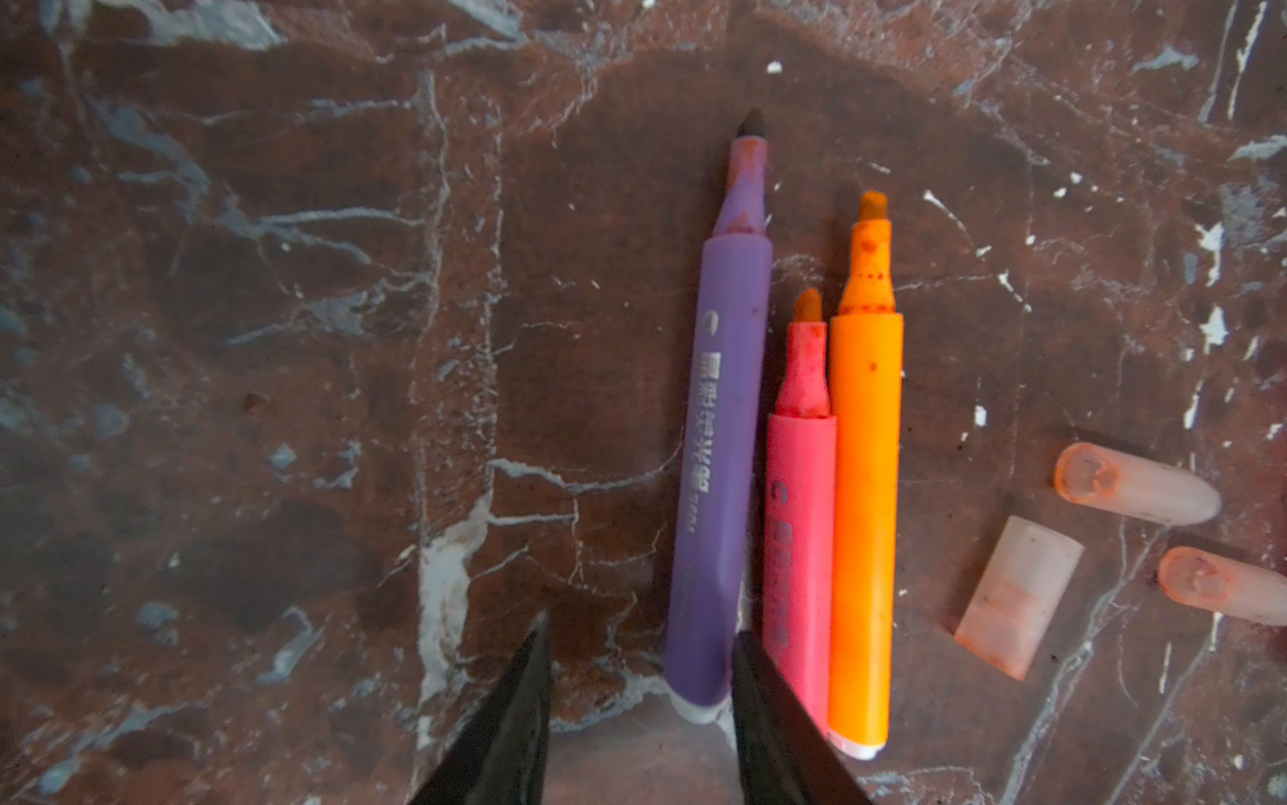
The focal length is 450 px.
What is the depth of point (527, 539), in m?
0.10
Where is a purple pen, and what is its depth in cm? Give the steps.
Pixel: (721, 378)
Endpoints: (687, 412), (756, 418)
Apparent size = √((756 - 687)² + (418 - 412)²) = 69 px
Physical size ≈ 1.5 cm
Depth = focal length · physical size / apparent size = 450 · 1.5 / 69 = 9.8 cm
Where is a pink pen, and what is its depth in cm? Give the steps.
Pixel: (802, 426)
Endpoints: (766, 510), (833, 511)
Apparent size = √((833 - 766)² + (511 - 510)²) = 67 px
Physical size ≈ 1.5 cm
Depth = focal length · physical size / apparent size = 450 · 1.5 / 67 = 10.1 cm
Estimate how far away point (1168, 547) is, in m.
0.14
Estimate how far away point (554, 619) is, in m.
0.10
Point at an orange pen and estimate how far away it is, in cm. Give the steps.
Pixel: (865, 325)
Endpoints: (859, 758), (869, 192)
Apparent size = √((869 - 859)² + (758 - 192)²) = 566 px
Physical size ≈ 12.3 cm
Depth = focal length · physical size / apparent size = 450 · 12.3 / 566 = 9.8 cm
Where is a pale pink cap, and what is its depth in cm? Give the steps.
Pixel: (1034, 557)
Endpoints: (987, 661), (1048, 529)
Apparent size = √((1048 - 987)² + (661 - 529)²) = 145 px
Physical size ≈ 3.5 cm
Depth = focal length · physical size / apparent size = 450 · 3.5 / 145 = 10.9 cm
